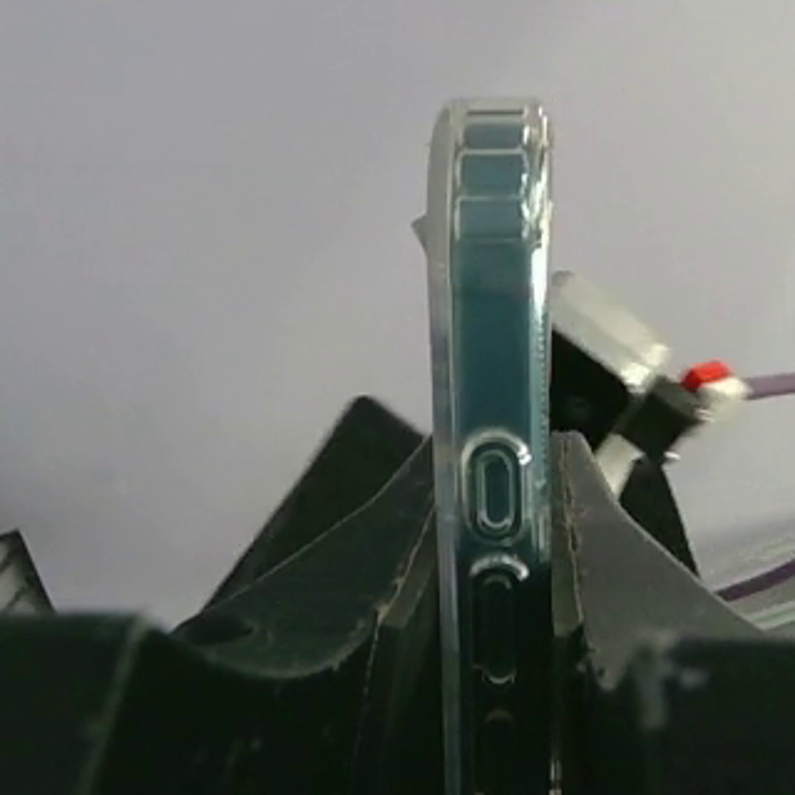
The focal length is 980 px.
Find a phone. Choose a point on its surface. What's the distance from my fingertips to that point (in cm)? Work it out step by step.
Where the fingertips would meet: pixel (513, 447), depth: about 14.9 cm
Phone: pixel (488, 212), depth: about 8.8 cm
Forward = object depth - fingertip depth = 8.8 - 14.9 = -6.1 cm
Right of the fingertips: about 0.0 cm
Down from the fingertips: about -2.8 cm
Total distance = sqrt(forward^2 + right^2 + down^2) = sqrt((-6.1)^2 + 0.0^2 + (-2.8)^2) = 6.7 cm
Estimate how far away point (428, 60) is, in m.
0.804
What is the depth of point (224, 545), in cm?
86.8
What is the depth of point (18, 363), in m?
0.791
